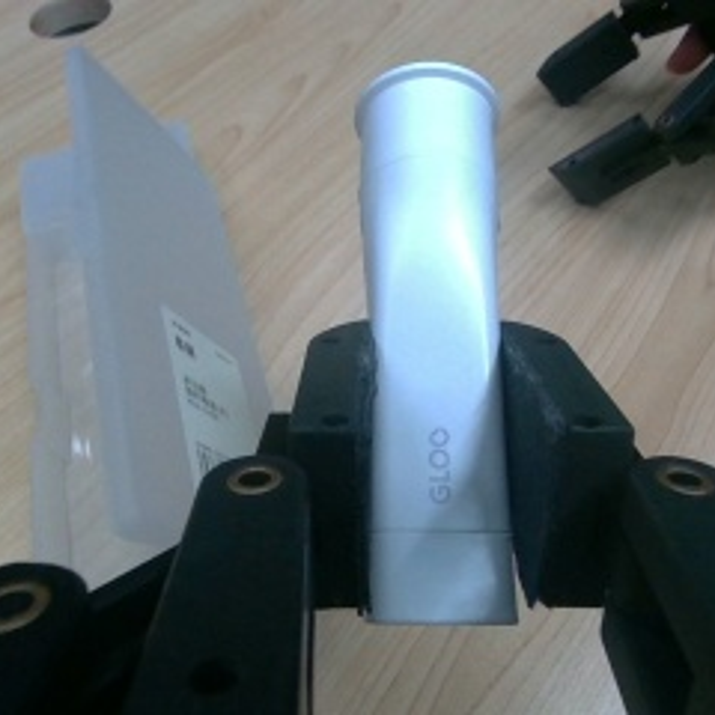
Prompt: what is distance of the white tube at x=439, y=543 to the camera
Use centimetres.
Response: 9.0 centimetres

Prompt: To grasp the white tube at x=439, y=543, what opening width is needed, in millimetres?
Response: 19 millimetres

